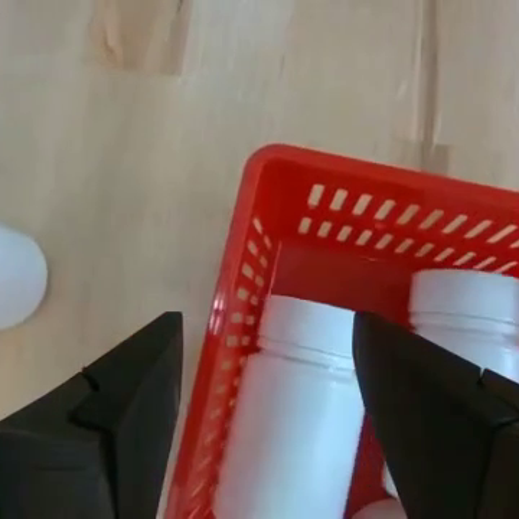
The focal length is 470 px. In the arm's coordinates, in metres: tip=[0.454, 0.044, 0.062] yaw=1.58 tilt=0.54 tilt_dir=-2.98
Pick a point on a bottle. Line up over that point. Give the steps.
Bottle: pixel (294, 405)
Spot straight below the gripper: (279, 336)
Error right in the picture ~ 0.005 m
Error up in the picture ~ -0.020 m
Picture right, in the arm's axes = (cos(yaw), sin(yaw)) = (cos(1.58), sin(1.58)) = (-0.009, 1.000)
Picture up, in the arm's axes = (-sin(yaw), cos(yaw)) = (-1.000, -0.009)
Move = error right * picture right + error up * picture up = 0.005 * (-0.009, 1.000) + (-0.020) * (-1.000, -0.009) = (0.020, 0.005) m
New position = tip + move = (0.454, 0.044) + (0.020, 0.005) = (0.474, 0.049) m
Length of the move = sqrt(0.020**2 + 0.005**2) = 0.021 m
Lined up before moving (within 0.02 m)? 0.021 >= 0.02, so no
